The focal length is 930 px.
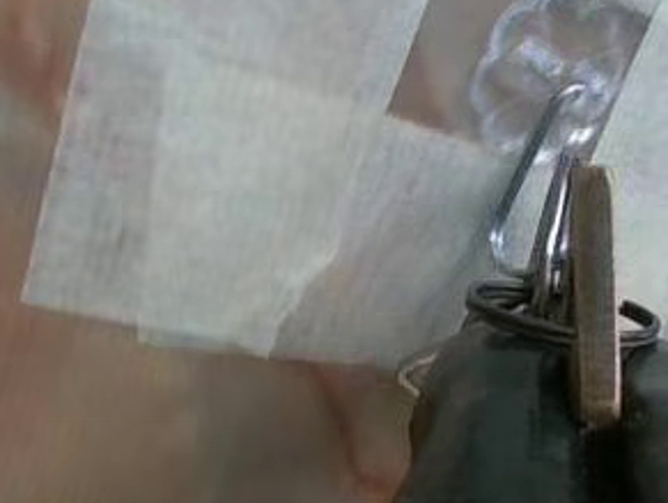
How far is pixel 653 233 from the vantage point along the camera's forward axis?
0.142 metres

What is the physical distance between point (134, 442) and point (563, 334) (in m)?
0.056

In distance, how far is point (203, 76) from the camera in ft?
0.329

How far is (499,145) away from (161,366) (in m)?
0.051

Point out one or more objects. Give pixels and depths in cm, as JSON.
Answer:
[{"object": "key", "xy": [595, 290], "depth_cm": 9.1}]

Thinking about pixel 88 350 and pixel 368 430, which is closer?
pixel 88 350

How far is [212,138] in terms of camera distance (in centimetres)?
10.4

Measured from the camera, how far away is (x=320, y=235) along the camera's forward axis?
0.378 ft

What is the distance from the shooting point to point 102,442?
0.380ft

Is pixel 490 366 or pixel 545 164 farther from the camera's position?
pixel 545 164

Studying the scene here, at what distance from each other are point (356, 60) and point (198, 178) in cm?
2.2

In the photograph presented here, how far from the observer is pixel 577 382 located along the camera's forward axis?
0.079 meters

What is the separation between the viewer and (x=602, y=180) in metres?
0.102

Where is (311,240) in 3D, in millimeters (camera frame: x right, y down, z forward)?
(-3, -1, 115)

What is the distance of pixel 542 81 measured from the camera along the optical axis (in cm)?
11.9

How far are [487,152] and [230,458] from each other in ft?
0.174

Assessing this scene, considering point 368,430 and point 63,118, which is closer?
point 63,118

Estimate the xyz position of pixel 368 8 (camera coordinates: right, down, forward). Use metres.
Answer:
(0.004, -0.027, 0.104)
